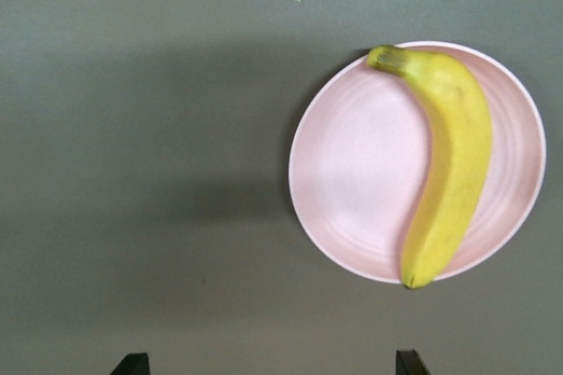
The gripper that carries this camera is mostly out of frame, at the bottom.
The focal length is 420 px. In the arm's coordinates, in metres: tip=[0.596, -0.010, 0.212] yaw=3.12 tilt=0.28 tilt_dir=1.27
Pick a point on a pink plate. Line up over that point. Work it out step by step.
Pink plate: at (361, 140)
Going straight down, the gripper lands at: (303, 189)
Gap right in the picture ≈ 0.046 m
Gap up in the picture ≈ 0.040 m
Picture right, in the arm's axes = (cos(yaw), sin(yaw)) = (cos(3.12), sin(3.12)) = (-1.000, 0.022)
Picture up, in the arm's axes = (-sin(yaw), cos(yaw)) = (-0.022, -1.000)
Move = gap right × picture right + gap up × picture up = 0.046 × (-1.000, 0.022) + 0.040 × (-0.022, -1.000) = (-0.047, -0.039) m
Goal = tip + move = (0.596, -0.010) + (-0.047, -0.039) = (0.549, -0.049) m
Length of the move = √((-0.047)² + (-0.039)²) = 0.061 m
Lined up before the move (within 0.02 m)? 0.061 ≥ 0.02, so no
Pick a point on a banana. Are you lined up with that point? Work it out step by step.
Banana: at (445, 86)
Going straight down, the gripper lands at: (303, 189)
Gap right in the picture ≈ 0.099 m
Gap up in the picture ≈ 0.085 m
Picture right, in the arm's axes = (cos(yaw), sin(yaw)) = (cos(3.12), sin(3.12)) = (-1.000, 0.022)
Picture up, in the arm's axes = (-sin(yaw), cos(yaw)) = (-0.022, -1.000)
Move = gap right × picture right + gap up × picture up = 0.099 × (-1.000, 0.022) + 0.085 × (-0.022, -1.000) = (-0.101, -0.083) m
Goal = tip + move = (0.596, -0.010) + (-0.101, -0.083) = (0.495, -0.093) m
Length of the move = √((-0.101)² + (-0.083)²) = 0.131 m
Lined up (within 0.02 m)? 0.131 ≥ 0.02, so no
